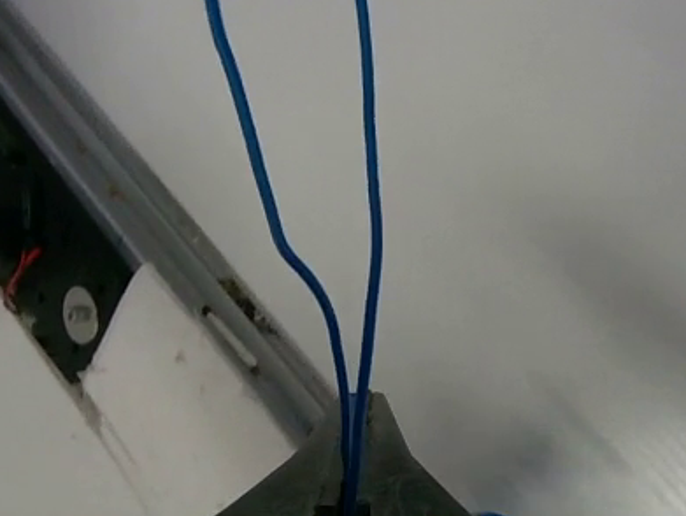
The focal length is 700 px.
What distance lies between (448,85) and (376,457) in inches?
6.10

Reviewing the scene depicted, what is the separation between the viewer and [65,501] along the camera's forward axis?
398 mm

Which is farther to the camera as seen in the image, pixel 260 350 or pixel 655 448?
pixel 260 350

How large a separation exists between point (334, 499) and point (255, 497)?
1.0 centimetres

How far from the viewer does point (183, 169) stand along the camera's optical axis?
316 mm

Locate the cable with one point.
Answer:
(372, 157)

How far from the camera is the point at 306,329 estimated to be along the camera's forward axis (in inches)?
10.75

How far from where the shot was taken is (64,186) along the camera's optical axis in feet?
1.208

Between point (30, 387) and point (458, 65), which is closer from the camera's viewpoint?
point (458, 65)

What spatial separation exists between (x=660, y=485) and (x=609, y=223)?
76 millimetres

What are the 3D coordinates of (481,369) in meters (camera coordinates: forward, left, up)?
(0.224, -0.046, -0.037)

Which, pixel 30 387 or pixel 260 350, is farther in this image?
pixel 30 387

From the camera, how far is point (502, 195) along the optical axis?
0.712 feet

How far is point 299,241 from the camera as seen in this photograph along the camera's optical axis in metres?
0.272

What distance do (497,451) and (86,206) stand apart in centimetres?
24.2

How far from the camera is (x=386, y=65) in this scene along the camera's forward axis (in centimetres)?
24.4

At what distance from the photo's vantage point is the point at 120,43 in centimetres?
34.1

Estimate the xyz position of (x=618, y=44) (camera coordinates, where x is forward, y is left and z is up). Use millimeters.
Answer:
(193, -77, 59)
